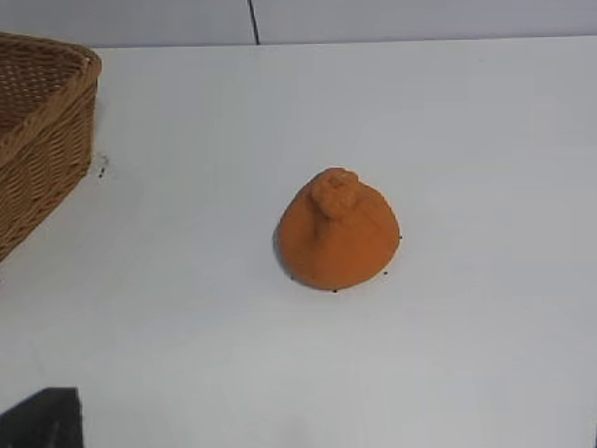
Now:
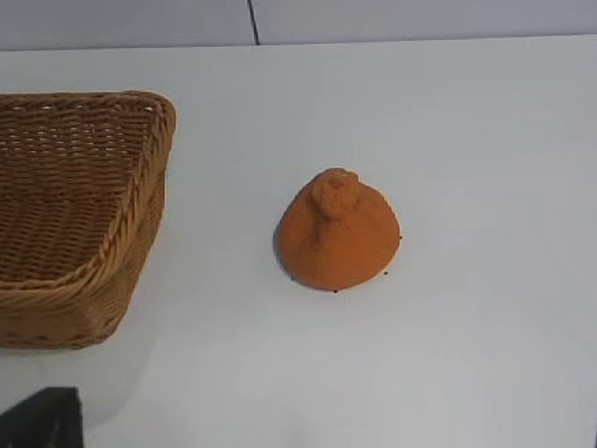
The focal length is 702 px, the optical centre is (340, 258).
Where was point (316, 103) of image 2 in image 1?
[316, 103]
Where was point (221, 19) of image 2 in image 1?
[221, 19]
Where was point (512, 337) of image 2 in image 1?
[512, 337]
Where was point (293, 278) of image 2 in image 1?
[292, 277]
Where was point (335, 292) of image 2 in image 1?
[335, 291]
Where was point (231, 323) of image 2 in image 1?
[230, 323]
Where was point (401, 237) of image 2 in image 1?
[401, 236]
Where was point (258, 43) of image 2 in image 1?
[258, 43]
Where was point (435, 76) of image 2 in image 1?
[435, 76]
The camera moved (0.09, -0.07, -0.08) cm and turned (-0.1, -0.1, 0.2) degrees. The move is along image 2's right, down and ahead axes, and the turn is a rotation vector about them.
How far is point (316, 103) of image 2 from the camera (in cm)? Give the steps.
Same point in image 1: (316, 103)
Lens distortion: small
With the camera's turn undone = (316, 103) rotated by (0.1, 0.1, -0.2) degrees = (317, 102)
Shift in x = 317 - 316 = 1 px, too small to triangulate
Estimated depth ≈ 63.9 cm
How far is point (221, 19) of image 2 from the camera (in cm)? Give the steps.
Same point in image 1: (221, 19)
Lens distortion: small
With the camera's turn undone = (221, 19) rotated by (0.1, 0.1, -0.2) degrees = (221, 18)
Shift in y = 18 - 19 = -1 px, too small to triangulate
Estimated depth ≈ 70.3 cm
